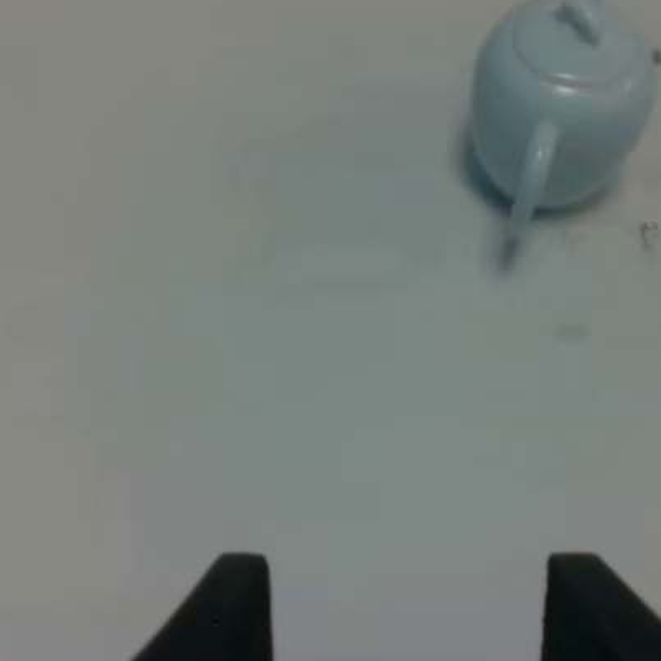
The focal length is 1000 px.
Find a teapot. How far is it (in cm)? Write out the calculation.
Pixel: (562, 98)
Endpoints: (468, 125), (655, 73)
Size in pixels = √((655 - 468)² + (125 - 73)²) = 194 px
Physical size ≈ 7.0 cm
Depth = focal length · physical size / size in pixels = 1000 · 7.0 / 194 = 36.1 cm
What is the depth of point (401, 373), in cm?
36.5
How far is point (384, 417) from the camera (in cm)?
35.5
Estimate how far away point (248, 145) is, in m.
0.42
